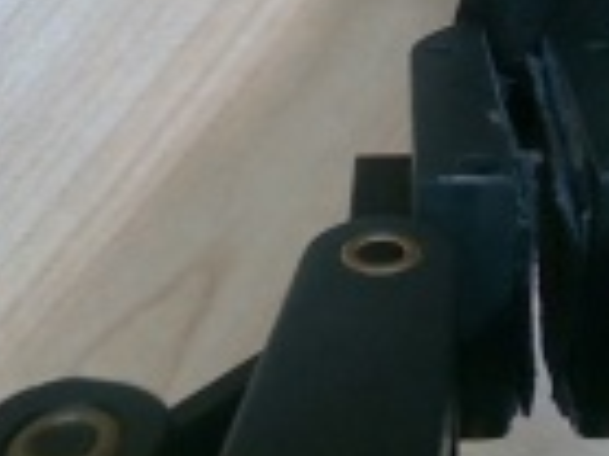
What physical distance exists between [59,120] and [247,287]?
3.4cm

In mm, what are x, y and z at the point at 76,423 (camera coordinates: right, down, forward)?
(-14, 12, 66)

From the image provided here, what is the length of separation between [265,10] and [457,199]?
0.205ft

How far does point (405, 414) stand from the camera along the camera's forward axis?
2.43 inches

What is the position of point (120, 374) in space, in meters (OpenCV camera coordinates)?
(-0.024, 0.019, 0.134)

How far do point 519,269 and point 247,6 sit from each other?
66mm

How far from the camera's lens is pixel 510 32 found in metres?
0.114

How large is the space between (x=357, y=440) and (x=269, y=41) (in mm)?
84

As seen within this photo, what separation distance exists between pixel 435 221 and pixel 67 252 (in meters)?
0.067

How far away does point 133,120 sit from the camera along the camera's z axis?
13.4 centimetres

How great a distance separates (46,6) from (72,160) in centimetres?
2.1

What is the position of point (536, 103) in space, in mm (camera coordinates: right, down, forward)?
(26, -14, 102)

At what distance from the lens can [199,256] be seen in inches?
5.29

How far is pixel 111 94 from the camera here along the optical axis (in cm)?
13.4

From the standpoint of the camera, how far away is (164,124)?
0.440 ft

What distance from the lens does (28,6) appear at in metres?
0.133

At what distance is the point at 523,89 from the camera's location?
11.1 cm

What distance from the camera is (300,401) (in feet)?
0.209
